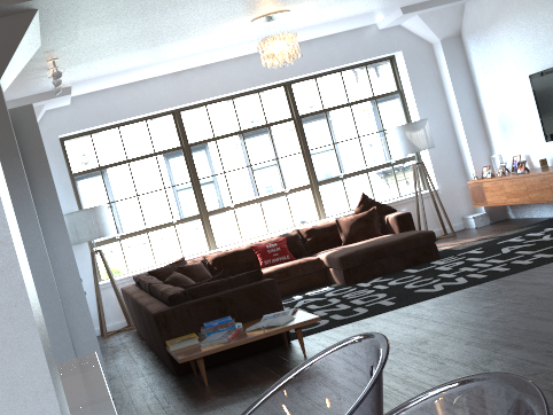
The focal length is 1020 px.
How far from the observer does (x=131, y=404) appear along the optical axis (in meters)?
7.60

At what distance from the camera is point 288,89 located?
13728 millimetres

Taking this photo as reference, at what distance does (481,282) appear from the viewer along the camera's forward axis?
29.1 ft

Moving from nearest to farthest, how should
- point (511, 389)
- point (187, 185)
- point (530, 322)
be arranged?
point (511, 389) < point (530, 322) < point (187, 185)

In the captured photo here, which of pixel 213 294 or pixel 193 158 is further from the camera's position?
pixel 193 158

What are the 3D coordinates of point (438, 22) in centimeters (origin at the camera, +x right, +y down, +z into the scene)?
(212, -243, 1333)

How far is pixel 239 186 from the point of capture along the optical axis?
44.6 feet

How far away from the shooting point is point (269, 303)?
27.6 feet

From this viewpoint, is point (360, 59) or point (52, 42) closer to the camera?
point (52, 42)

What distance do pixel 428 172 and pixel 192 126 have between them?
3.30 m

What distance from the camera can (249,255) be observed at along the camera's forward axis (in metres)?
12.2

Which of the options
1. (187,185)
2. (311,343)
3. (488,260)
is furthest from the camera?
(187,185)

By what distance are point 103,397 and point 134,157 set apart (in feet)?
34.1

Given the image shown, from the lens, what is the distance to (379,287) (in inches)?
406

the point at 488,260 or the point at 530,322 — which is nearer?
the point at 530,322

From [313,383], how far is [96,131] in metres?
11.4

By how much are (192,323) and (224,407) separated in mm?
1709

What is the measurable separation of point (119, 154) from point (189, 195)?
106 centimetres

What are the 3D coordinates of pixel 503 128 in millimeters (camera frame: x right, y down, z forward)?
(2927, -1015, 13156)

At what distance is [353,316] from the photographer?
8853 millimetres

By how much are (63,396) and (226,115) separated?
11.0 meters

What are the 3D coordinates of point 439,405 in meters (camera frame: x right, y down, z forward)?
(0.25, 0.30, 1.56)

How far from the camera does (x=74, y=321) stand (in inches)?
315
